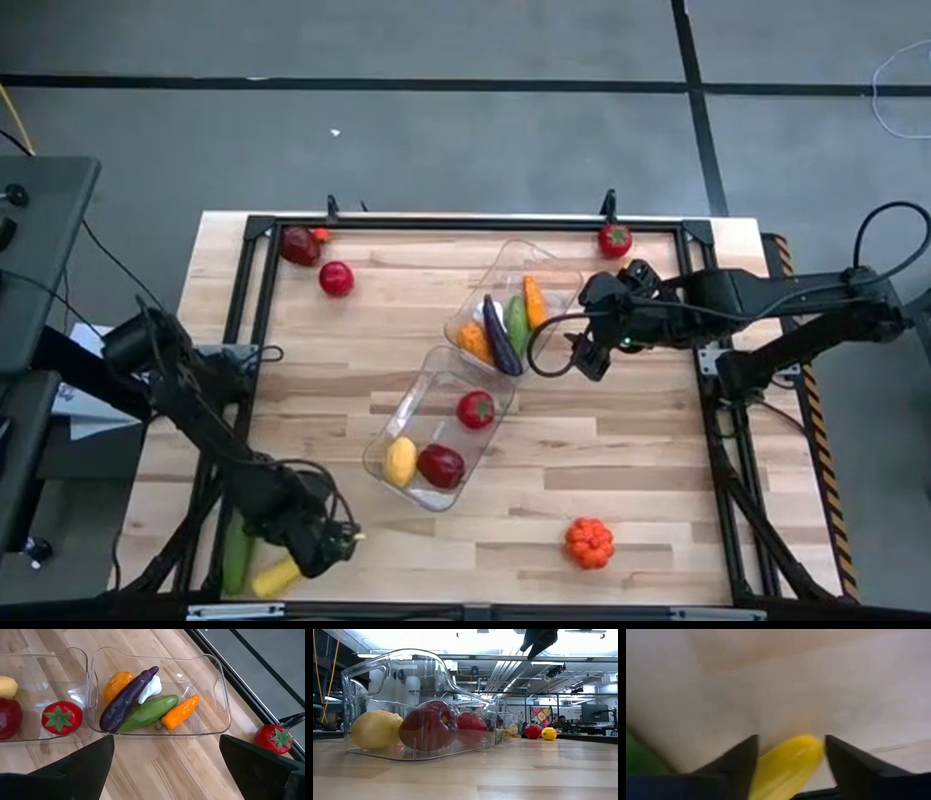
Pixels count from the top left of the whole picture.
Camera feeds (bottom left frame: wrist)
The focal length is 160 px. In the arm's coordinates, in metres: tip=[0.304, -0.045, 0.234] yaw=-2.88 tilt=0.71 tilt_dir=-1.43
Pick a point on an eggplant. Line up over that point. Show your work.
Eggplant: pixel (125, 700)
Where the gripper would land: (149, 761)
Offset right in the picture ≈ -0.050 m
Offset up in the picture ≈ 0.106 m
Picture right, in the arm's axes = (cos(yaw), sin(yaw)) = (cos(-2.88), sin(-2.88)) = (-0.966, -0.259)
Picture up, in the arm's axes = (-sin(yaw), cos(yaw)) = (0.259, -0.966)
Move = offset right × picture right + offset up × picture up = -0.050 × (-0.966, -0.259) + 0.106 × (0.259, -0.966) = (0.076, -0.089) m
Goal = tip + move = (0.304, -0.045) + (0.076, -0.089) = (0.380, -0.134) m
Length of the move = √(0.076² + (-0.089)²) = 0.117 m
Lined up to begin with (within 0.02 m)? 0.117 ≥ 0.02, so no
